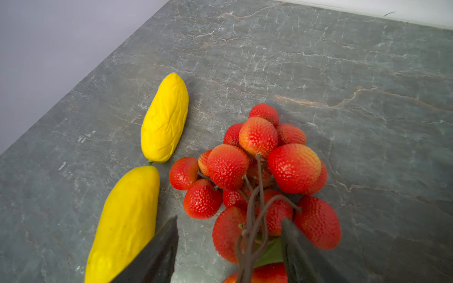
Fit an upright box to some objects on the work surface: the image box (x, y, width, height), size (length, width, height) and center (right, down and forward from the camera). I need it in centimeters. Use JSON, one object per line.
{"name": "yellow fruit", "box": [141, 73, 48, 90], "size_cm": [11.7, 3.6, 4.9], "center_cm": [-7.8, -3.0, 22.6]}

